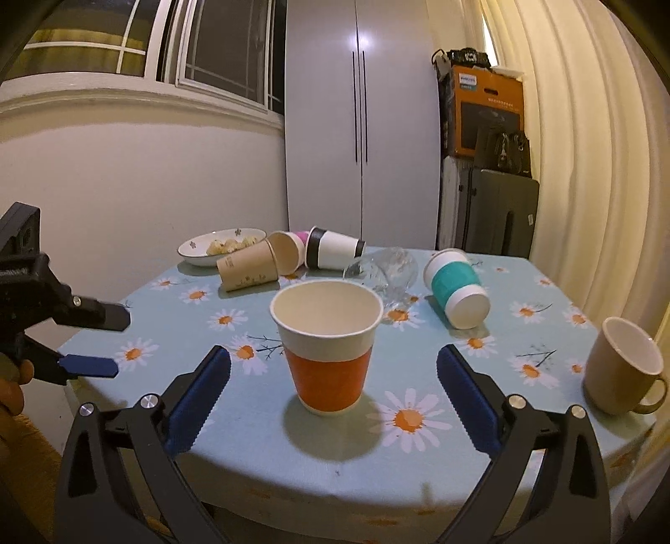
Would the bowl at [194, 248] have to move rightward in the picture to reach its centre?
Yes.
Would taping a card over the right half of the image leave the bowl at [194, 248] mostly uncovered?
Yes.
